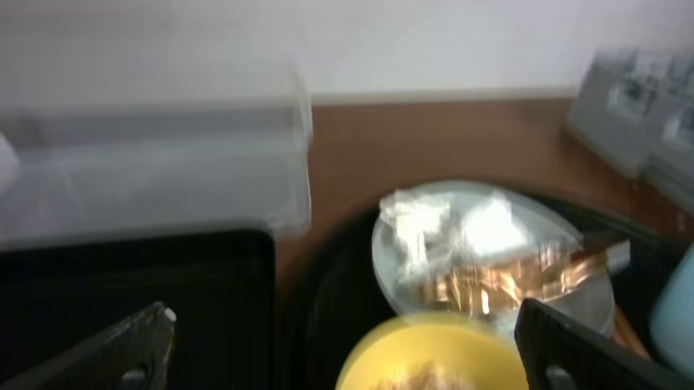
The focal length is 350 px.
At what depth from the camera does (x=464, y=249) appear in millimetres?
325

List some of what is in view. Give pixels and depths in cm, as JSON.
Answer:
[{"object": "yellow bowl", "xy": [435, 352], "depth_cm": 21.6}]

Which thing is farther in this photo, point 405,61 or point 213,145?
point 405,61

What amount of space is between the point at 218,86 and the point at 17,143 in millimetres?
271

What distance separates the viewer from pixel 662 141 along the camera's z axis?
0.401m

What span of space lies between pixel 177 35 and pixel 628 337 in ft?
2.065

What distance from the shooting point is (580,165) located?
45.4 centimetres

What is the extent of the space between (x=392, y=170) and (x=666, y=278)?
0.278 meters

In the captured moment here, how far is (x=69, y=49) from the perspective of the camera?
0.511 metres

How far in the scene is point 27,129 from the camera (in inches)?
15.23

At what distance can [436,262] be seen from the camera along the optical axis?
0.309 meters

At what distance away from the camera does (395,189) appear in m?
0.402

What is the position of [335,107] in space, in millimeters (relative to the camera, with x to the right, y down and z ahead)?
(-21, -144, 574)

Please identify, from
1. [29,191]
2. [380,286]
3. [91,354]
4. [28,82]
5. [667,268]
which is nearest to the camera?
[91,354]

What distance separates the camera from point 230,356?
239mm

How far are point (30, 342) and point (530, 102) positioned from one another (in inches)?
27.96

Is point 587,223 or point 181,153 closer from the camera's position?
point 587,223

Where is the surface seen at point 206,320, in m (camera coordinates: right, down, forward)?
(-0.105, 0.092, 0.260)
